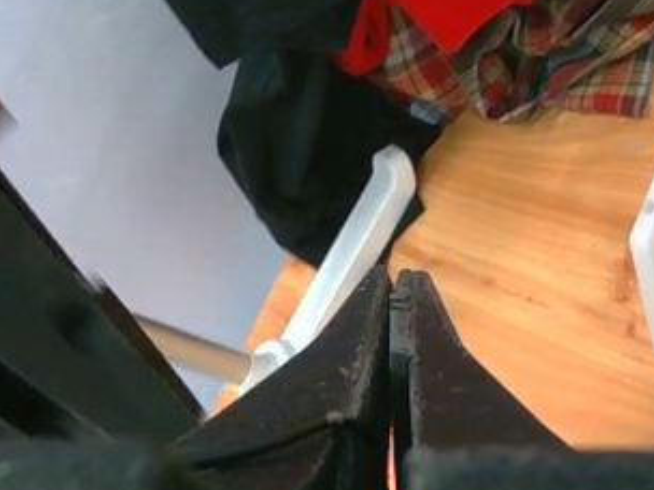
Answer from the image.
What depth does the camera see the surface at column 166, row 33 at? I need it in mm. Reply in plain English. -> The surface at column 166, row 33 has a depth from the camera of 708 millimetres.
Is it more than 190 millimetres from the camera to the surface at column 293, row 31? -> yes
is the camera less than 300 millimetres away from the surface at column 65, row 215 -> no
